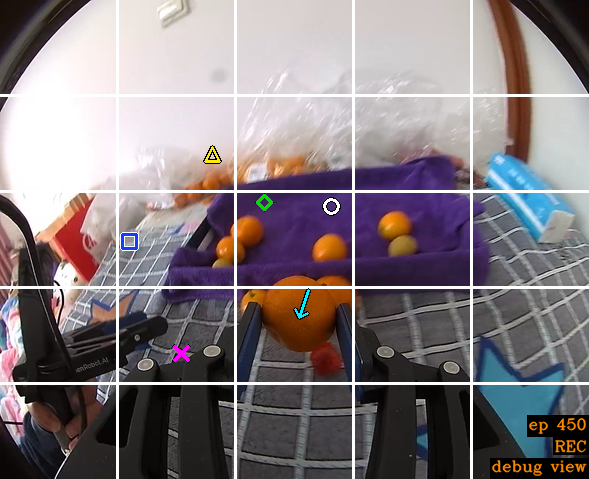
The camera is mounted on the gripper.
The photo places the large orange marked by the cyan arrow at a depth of 10.1 centimeters.
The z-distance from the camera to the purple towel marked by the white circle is 31.5 centimeters.
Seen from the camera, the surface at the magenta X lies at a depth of 17.8 centimeters.
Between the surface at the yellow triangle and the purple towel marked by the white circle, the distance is 37.1 centimeters.
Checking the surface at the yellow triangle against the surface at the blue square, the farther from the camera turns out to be the surface at the yellow triangle.
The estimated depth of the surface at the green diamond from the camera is 35.5 centimeters.
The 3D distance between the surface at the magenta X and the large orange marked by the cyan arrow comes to 15.0 centimeters.
